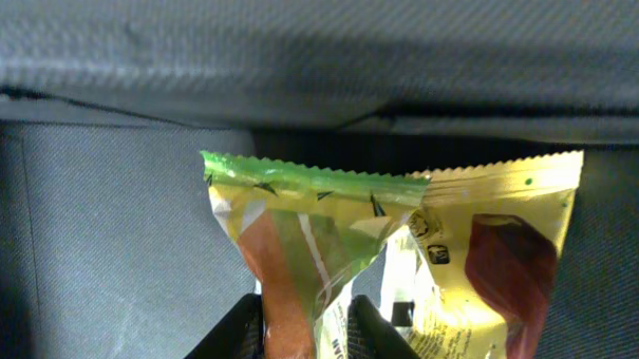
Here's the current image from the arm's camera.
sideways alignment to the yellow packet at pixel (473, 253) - 2 in right.
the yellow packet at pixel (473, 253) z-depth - 4 in.
